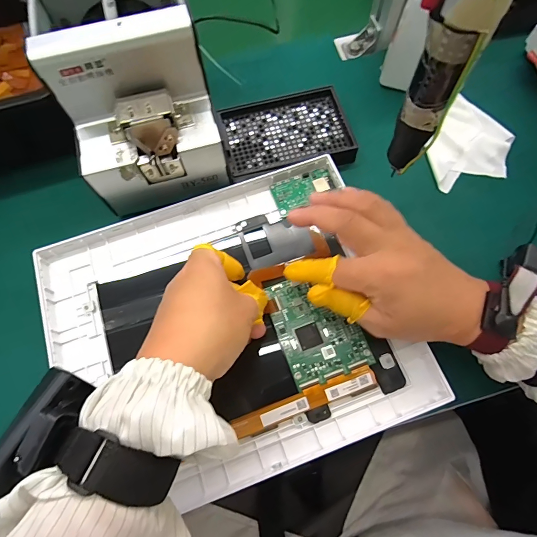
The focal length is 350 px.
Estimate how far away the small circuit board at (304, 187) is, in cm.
36.3
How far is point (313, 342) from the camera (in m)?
0.31
